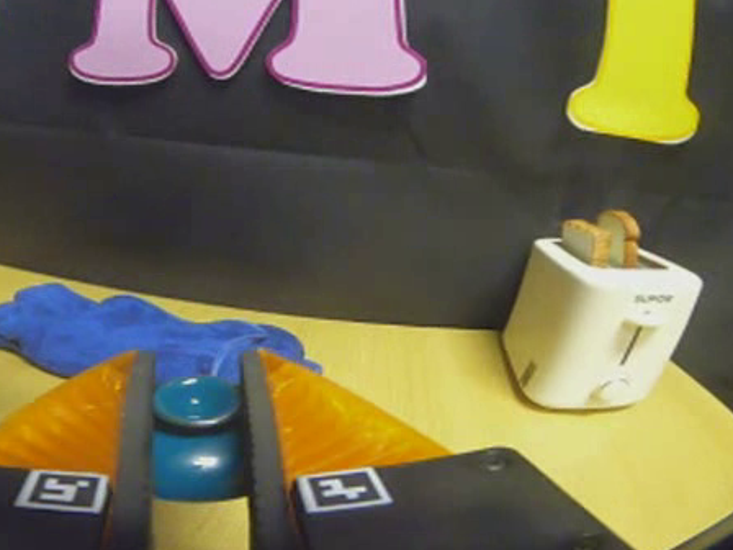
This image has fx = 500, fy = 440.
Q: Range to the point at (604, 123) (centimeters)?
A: 50.8
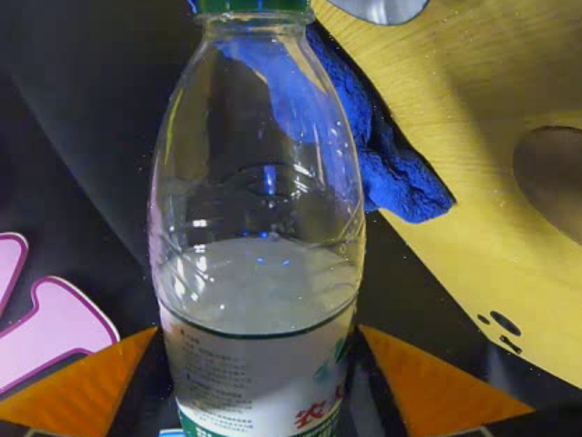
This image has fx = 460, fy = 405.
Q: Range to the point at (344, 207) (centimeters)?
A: 10.4
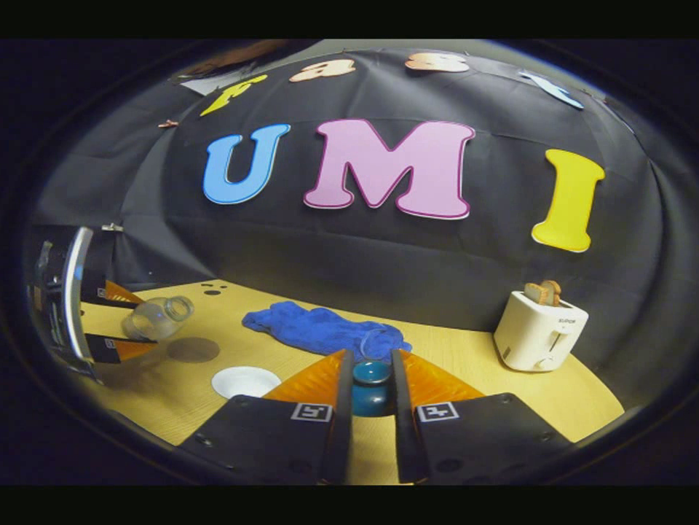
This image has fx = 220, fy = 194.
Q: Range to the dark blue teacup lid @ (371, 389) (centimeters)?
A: 10.0
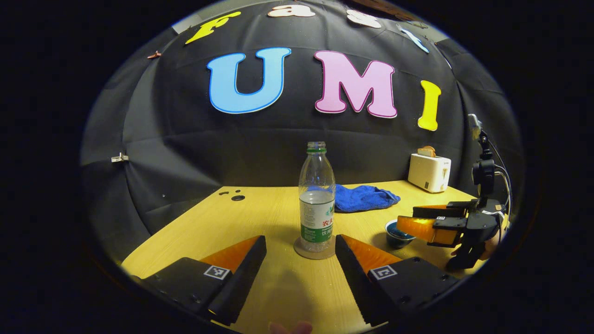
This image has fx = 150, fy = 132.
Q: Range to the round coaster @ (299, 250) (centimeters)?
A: 24.9
